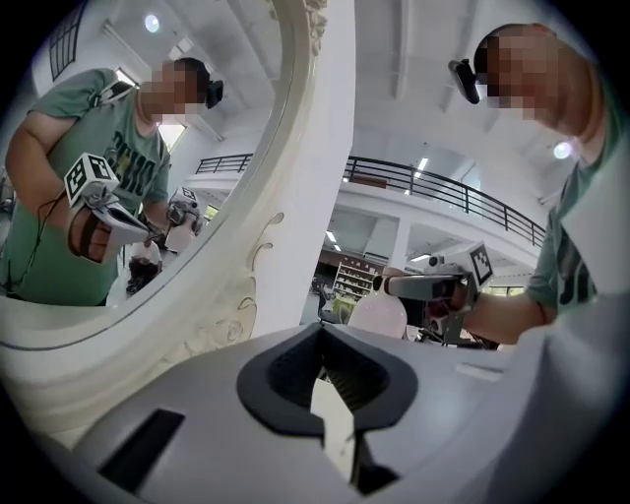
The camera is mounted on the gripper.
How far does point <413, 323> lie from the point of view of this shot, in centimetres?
approximately 20.9 centimetres
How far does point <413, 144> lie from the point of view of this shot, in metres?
approximately 3.315 metres
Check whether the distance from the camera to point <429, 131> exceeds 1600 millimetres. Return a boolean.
true
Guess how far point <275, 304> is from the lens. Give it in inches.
approximately 15.2 inches
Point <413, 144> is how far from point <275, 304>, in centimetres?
approximately 526.5 centimetres
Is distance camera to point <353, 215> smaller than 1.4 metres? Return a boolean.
false
